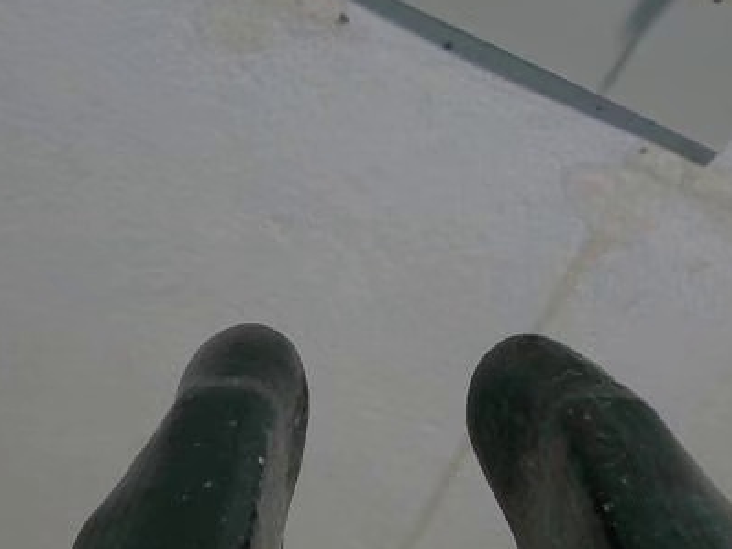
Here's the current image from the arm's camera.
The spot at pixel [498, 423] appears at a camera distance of 9.5 centimeters.
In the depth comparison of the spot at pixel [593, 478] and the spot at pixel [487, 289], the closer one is the spot at pixel [593, 478].
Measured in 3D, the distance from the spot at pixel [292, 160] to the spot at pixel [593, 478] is 34.4 centimeters.
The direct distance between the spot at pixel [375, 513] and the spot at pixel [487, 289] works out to 18.2 centimeters.
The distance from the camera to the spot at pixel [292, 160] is 39.8 centimeters.
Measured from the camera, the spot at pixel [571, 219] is 41.4 centimeters away.
